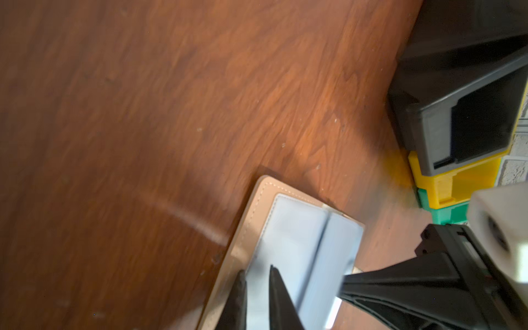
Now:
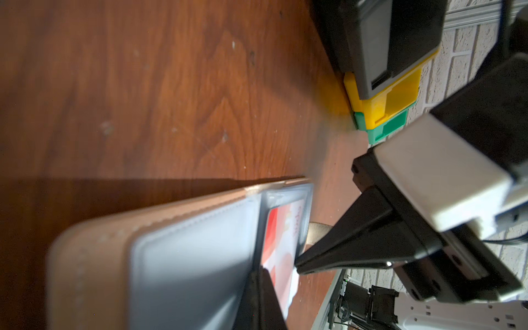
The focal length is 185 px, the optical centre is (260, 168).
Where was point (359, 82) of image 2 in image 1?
[422, 160]
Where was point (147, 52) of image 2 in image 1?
[303, 119]
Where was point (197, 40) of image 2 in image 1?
[321, 116]
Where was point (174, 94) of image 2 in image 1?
[305, 138]
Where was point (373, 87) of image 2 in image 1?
[435, 167]
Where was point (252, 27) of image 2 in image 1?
[346, 113]
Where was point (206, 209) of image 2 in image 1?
[301, 200]
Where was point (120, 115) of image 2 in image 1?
[288, 141]
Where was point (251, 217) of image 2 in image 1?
[319, 223]
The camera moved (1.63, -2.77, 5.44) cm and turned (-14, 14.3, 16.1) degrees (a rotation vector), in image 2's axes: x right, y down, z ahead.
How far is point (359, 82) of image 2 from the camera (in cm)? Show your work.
Match in image 1: (422, 160)
Lens distortion: small
With the camera's turn undone = (422, 160) rotated by (14, -14.3, -16.1) degrees = (348, 84)
Parallax in x = 348 - 359 = -11 px
Pixels from centre = 348 - 260 = 88 px
Depth = (focal length * move right - pixels from centre * move ahead) / parallax = (185 * 1.63 - 88 * 5.44) / (-11) = (301.55 - 478.72) / (-11) = -177.17 / (-11) = 16.1 cm
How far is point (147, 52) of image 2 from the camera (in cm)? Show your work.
Match in image 1: (303, 119)
Lens distortion: small, but non-square pixels can throw off triangulation
Depth by eye ≈ 4.8 cm
